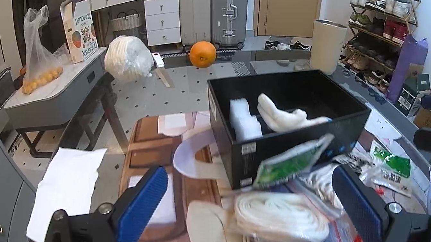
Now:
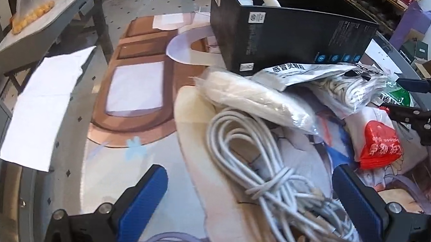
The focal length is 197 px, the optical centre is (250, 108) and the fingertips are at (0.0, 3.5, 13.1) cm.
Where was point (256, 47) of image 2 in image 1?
[252, 166]
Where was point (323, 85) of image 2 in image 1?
[315, 190]
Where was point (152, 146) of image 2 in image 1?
out of view
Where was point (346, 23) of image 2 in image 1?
[336, 124]
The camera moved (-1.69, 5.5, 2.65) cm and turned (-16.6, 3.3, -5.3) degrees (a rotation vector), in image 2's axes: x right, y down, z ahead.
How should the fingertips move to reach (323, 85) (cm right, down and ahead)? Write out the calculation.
In image 1: (315, 190)
Lens distortion: too large to triangulate
Depth: about 17.0 cm
Right of the camera: about 6.6 cm
Down from the camera: about -2.1 cm
Offset = (right, down, depth) - fingertips = (6.6, -2.1, 17.0) - (0.0, 3.5, 13.1) = (6.6, -5.6, 3.9) cm
Between the fingers? no
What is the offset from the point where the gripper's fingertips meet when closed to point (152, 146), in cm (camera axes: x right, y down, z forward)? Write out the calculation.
In image 1: out of view, so can't triangulate
Depth: about 13.1 cm
Right of the camera: about -7.2 cm
Down from the camera: about 2.8 cm
Offset = (right, down, depth) - fingertips = (-7.2, 2.8, 13.1) - (0.0, 3.5, 13.1) = (-7.2, -0.7, 0.0) cm
Between the fingers? no
